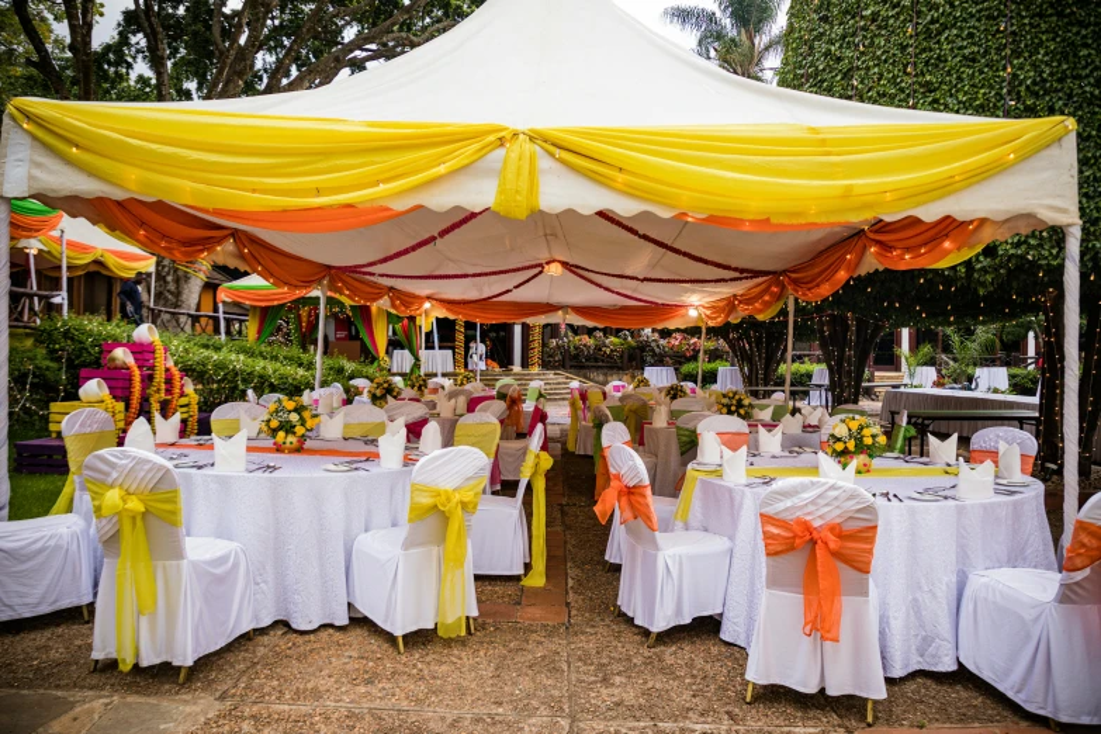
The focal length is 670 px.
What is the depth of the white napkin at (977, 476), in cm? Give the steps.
Edge pixels: (961, 458), (961, 500)
Real size ≈ 21.4 cm
Size in pixels = 500 − 458 = 42 px
Distance = focal length × real size / size in pixels = 670 × 21.4 / 42 = 341.4 cm
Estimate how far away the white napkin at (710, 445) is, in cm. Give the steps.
Edge pixels: (709, 431), (709, 465)
Real size ≈ 21.4 cm
Size in pixels = 465 − 431 = 34 px
Distance = focal length × real size / size in pixels = 670 × 21.4 / 34 = 421.7 cm
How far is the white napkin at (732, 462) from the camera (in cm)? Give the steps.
Edge pixels: (741, 446), (741, 484)
Real size ≈ 21.2 cm
Size in pixels = 484 − 446 = 38 px
Distance = focal length × real size / size in pixels = 670 × 21.2 / 38 = 373.8 cm
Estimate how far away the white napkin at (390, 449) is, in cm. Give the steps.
Edge pixels: (393, 424), (391, 469)
Real size ≈ 26.4 cm
Size in pixels = √((393 − 391)² + (469 − 424)²) = 45 px
Distance = focal length × real size / size in pixels = 670 × 26.4 / 45 = 393.1 cm
